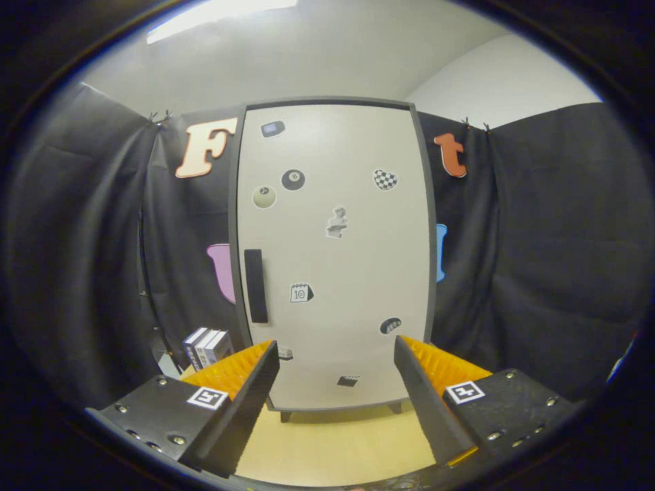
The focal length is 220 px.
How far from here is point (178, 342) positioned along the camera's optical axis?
78.5cm

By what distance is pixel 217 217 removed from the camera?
84.9 centimetres

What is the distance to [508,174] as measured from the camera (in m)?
0.794

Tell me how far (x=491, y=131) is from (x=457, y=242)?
2.593 feet

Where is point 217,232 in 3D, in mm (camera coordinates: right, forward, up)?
(-455, 852, 64)

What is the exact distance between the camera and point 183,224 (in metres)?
0.820

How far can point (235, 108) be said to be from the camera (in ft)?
2.715

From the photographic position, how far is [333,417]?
16.65 inches

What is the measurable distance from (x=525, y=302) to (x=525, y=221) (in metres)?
0.428

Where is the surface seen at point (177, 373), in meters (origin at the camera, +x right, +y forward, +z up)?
(-0.708, 0.683, -0.659)

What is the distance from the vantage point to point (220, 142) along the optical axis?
81.7 cm

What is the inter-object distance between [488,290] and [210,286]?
1.325m

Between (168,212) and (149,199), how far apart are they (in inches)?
5.37

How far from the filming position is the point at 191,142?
0.794 meters

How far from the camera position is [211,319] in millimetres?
835

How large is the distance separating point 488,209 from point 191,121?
155.2cm

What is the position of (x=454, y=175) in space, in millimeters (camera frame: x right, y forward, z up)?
(607, 907, 396)

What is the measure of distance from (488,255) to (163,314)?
1.589 m
